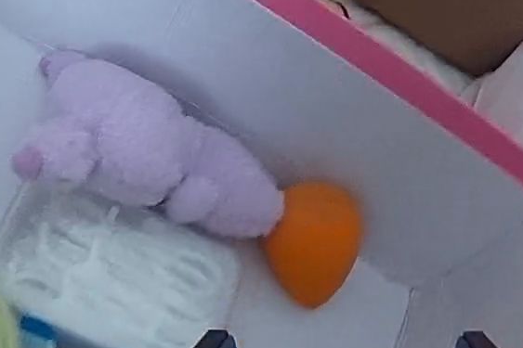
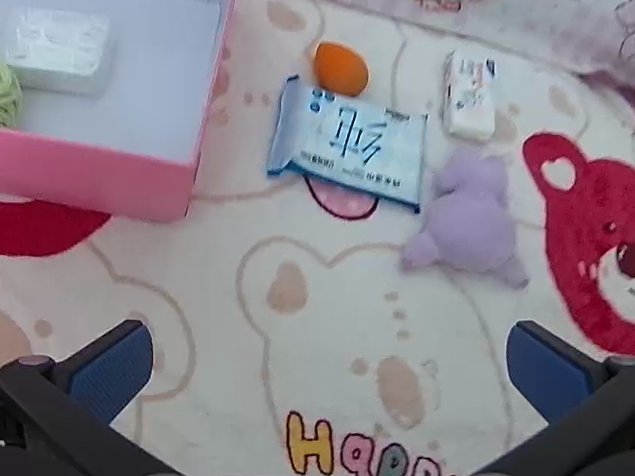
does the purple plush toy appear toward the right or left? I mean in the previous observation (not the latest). Left.
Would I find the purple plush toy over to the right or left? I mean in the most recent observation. Right.
